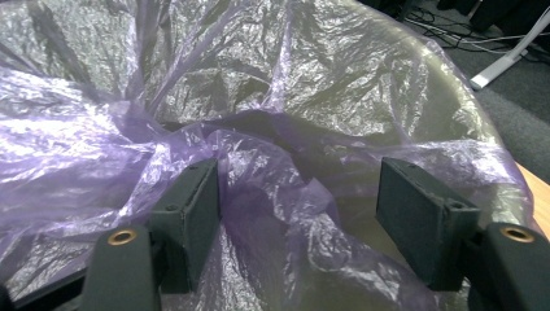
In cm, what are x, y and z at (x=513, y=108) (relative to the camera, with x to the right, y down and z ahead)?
(112.9, -22.4, 132.3)

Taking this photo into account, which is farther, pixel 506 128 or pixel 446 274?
pixel 506 128

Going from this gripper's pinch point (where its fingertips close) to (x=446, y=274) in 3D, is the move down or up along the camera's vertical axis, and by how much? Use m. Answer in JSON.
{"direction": "down", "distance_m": 0.022}

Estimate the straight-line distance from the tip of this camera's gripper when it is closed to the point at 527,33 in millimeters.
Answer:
2034

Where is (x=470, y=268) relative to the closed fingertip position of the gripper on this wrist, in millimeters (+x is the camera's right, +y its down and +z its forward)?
(35, 19, -50)

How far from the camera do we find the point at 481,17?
1.605m

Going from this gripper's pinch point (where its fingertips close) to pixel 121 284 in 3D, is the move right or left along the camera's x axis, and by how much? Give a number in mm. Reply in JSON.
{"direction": "left", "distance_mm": 35}

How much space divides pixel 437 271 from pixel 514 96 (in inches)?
68.98

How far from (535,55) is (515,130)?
23.60 inches

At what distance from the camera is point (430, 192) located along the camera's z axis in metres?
0.072

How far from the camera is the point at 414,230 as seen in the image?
0.252ft

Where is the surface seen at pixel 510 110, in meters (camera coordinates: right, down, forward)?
(1.107, -0.210, 1.312)

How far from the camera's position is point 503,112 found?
130.6cm

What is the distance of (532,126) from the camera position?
4.156ft

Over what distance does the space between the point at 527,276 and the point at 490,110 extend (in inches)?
63.09

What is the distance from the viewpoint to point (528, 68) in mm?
1491

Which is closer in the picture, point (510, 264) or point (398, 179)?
point (510, 264)

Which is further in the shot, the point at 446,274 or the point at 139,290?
the point at 446,274

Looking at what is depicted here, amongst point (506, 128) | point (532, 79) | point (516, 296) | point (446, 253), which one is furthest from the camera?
point (532, 79)

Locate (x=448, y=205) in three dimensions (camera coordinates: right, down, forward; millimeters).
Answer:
(41, 12, 66)

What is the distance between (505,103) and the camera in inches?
52.69

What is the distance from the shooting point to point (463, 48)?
1553 millimetres

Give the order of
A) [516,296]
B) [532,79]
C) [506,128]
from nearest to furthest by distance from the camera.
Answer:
[516,296] < [506,128] < [532,79]

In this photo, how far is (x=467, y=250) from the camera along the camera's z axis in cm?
6.3

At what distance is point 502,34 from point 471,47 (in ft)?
0.686
